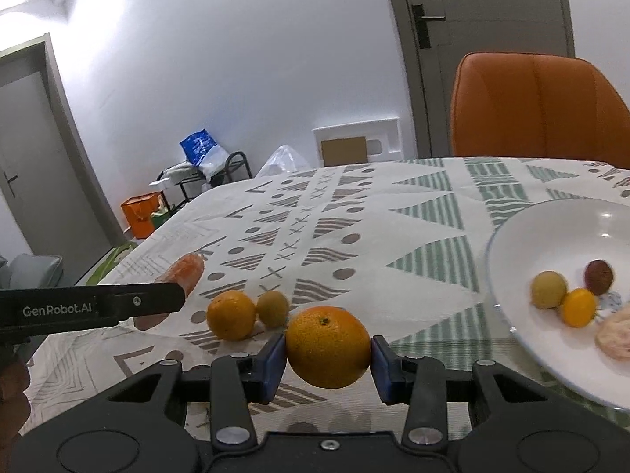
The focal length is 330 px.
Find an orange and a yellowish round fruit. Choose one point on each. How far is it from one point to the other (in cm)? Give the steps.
Orange: at (329, 354), depth ≈ 12.0 cm
Yellowish round fruit: at (272, 304), depth ≈ 24.0 cm
Gap in the image plane ≈ 4.2 cm
Depth gap = 24.0 − 12.0 = 12.0 cm
Distance = √(gap in the image plane² + depth gap²) = √(4.2² + 12.0²) = 12.7 cm
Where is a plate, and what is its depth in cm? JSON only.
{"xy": [560, 237], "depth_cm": 21.9}
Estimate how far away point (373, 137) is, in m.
1.597
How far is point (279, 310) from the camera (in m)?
0.241
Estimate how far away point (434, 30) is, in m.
1.195
